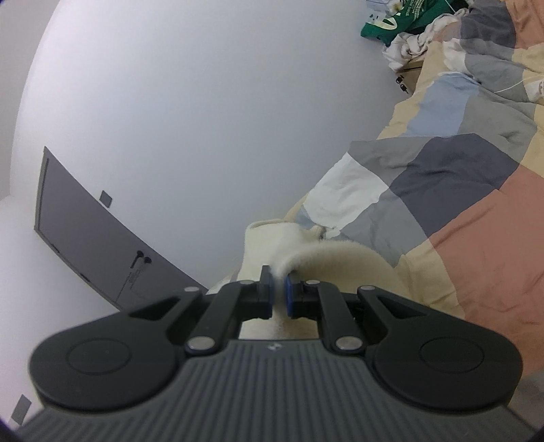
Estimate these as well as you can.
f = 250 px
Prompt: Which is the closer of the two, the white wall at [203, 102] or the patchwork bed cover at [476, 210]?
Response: patchwork bed cover

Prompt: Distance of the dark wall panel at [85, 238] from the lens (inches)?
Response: 58.0

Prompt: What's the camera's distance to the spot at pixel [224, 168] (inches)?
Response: 47.9

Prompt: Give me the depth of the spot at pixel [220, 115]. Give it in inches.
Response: 43.4

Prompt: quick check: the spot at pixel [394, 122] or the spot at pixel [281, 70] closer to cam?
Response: spot at pixel [394, 122]

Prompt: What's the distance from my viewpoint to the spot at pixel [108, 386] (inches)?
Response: 1.4

